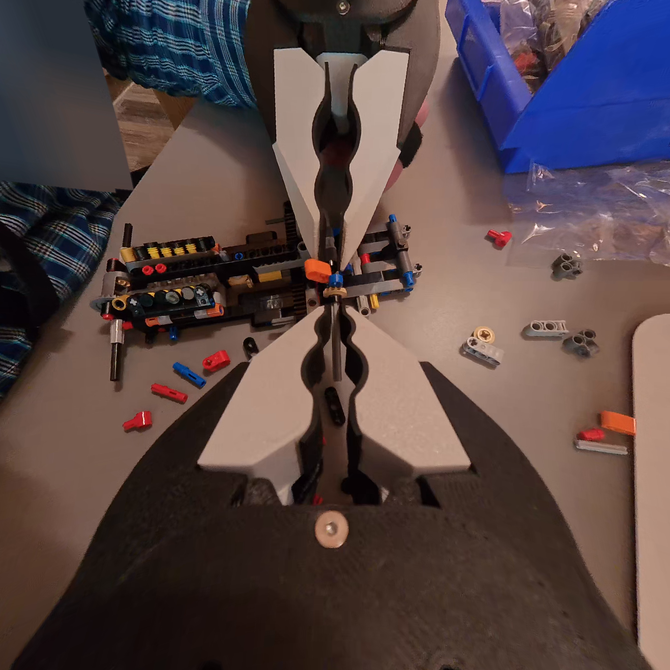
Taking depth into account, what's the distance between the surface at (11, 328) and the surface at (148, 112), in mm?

The distance is about 2048 millimetres.

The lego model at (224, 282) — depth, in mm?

About 193 millimetres from the camera.

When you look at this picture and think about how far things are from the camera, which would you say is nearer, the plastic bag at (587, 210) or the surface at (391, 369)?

The surface at (391, 369) is closest.

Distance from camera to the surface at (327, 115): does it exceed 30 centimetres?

nope

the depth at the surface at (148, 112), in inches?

Roughly 62.1 inches from the viewpoint.

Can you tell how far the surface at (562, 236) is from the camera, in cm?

Depth: 20.0 centimetres.

